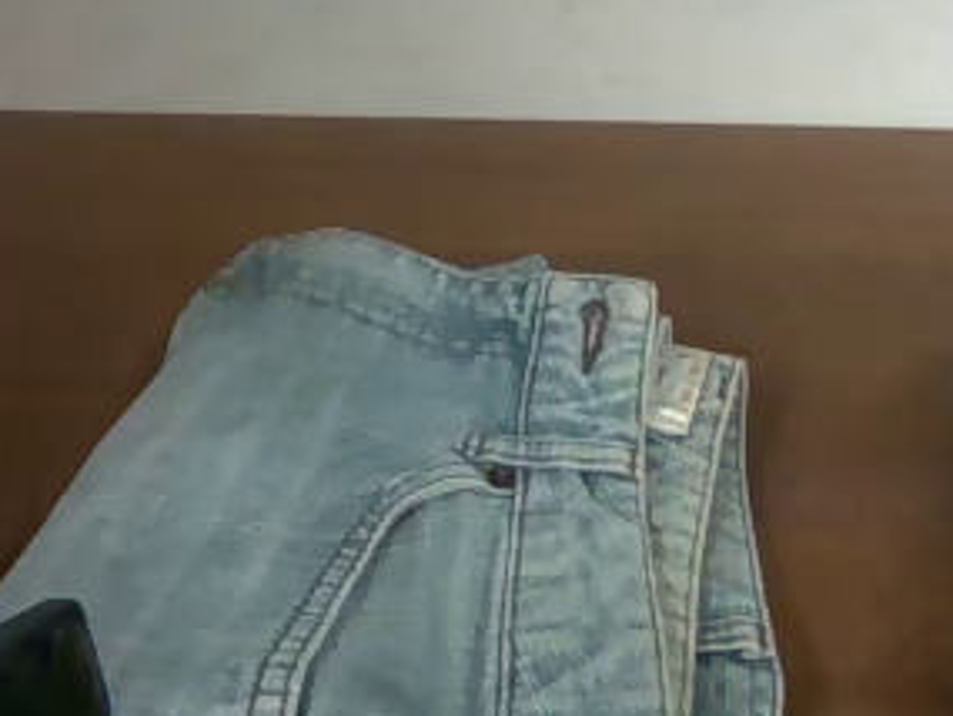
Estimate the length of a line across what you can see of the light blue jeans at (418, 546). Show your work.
Real size: about 19.7 cm
Edge pixels: (27, 550), (750, 544)
Size in pixels = sqrt((750 - 27)^2 + (550 - 544)^2) = 723 px
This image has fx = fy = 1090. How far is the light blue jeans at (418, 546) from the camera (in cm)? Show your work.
Distance from the camera = focal length * real size / size in pixels = 1090 * 19.7 / 723 = 29.7 cm
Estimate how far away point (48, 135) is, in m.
0.63
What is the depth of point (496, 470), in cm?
31.9
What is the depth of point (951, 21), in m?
0.59
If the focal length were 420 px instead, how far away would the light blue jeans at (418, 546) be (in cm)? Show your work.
Distance from the camera = focal length * real size / size in pixels = 420 * 19.7 / 723 = 11.4 cm
